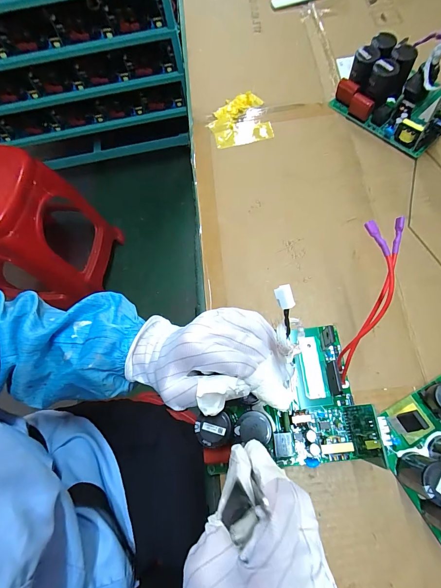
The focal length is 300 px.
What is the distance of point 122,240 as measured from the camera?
4.023ft

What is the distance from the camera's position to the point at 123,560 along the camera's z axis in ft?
1.031

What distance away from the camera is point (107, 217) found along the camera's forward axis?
1.227m

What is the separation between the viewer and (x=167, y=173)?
1247 mm

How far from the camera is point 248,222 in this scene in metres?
0.351

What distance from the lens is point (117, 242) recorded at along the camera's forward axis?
4.035ft

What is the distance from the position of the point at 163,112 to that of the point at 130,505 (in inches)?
49.82

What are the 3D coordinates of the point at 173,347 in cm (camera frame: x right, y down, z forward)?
(-3.6, 4.3, 23.3)

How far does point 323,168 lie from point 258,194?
3.36 inches

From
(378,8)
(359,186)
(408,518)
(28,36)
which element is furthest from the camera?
(28,36)

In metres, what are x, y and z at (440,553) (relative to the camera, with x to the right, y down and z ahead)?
(0.177, 0.208, 0.213)

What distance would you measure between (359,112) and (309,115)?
0.203ft

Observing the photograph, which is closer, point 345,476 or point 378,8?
point 345,476

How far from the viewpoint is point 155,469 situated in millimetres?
367

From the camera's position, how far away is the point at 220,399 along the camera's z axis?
0.215 m

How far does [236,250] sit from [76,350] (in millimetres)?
195

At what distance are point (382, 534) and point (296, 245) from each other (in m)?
0.278

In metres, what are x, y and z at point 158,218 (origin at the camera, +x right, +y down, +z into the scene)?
(-0.241, -0.294, 1.216)

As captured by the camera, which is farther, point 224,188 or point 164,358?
point 224,188

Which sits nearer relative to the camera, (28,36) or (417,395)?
(417,395)

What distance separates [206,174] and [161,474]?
0.383 meters

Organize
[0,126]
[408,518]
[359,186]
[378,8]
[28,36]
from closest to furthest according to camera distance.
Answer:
[408,518] → [359,186] → [378,8] → [28,36] → [0,126]

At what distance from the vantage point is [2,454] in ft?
0.660
